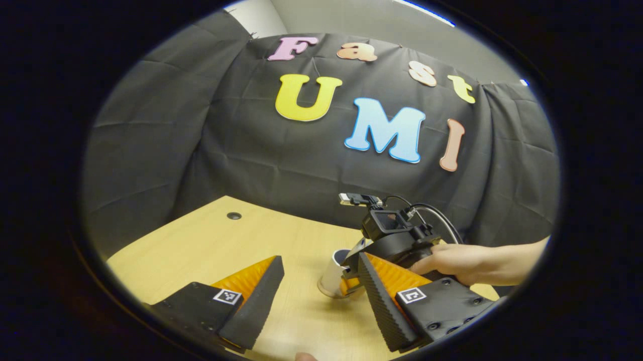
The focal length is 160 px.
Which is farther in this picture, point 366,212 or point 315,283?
point 366,212

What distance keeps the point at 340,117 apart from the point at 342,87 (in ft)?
0.741

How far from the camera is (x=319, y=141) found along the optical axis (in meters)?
0.826

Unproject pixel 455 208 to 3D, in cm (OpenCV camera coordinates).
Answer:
(88.8, 16.4, 79.1)

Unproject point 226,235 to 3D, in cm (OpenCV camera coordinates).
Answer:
(-30.5, 17.6, 42.4)

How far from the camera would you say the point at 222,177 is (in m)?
0.884

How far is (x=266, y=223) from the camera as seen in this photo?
1.981 ft

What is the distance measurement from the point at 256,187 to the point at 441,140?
3.789 feet

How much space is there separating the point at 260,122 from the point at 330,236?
79.6 cm

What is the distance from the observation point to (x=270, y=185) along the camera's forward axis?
0.875 meters

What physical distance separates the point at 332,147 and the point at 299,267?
67.0 cm

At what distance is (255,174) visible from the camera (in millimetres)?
870

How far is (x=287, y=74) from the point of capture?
76.8 centimetres

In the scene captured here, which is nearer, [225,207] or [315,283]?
[315,283]

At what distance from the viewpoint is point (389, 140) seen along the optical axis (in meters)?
0.792

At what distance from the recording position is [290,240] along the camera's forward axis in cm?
52.4

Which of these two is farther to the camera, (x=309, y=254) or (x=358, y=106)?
(x=358, y=106)

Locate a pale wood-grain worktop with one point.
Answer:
[211, 250]
